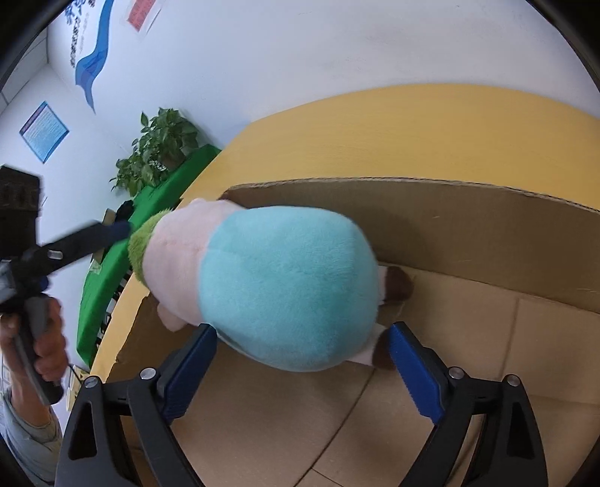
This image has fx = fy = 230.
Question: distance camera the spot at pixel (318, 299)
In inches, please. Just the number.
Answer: 3.6

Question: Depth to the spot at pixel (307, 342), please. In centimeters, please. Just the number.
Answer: 9.2

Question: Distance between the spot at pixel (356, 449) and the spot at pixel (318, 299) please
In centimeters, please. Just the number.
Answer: 11.2

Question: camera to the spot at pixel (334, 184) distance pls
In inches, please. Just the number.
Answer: 5.6

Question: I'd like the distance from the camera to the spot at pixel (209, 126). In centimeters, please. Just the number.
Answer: 84.1

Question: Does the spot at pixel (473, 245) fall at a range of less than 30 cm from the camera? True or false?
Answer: True.

